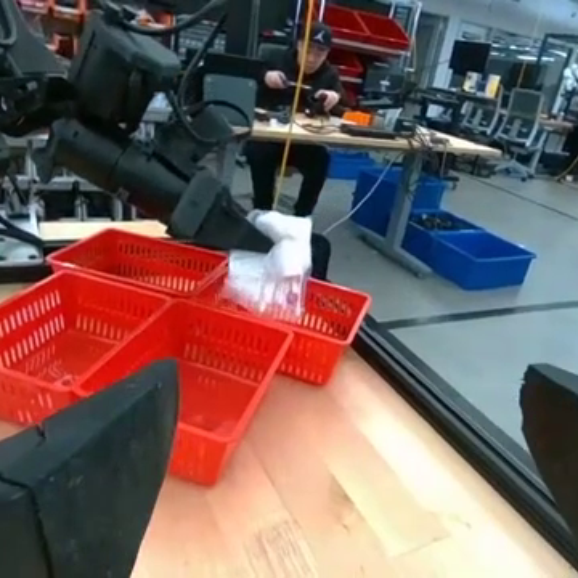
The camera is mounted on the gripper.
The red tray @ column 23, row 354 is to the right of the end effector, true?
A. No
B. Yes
A
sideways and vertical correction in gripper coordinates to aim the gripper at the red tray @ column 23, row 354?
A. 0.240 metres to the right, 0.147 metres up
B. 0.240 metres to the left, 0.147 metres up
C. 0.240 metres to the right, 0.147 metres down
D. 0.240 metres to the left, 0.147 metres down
D
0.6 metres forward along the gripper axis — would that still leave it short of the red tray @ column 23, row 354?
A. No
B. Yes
A
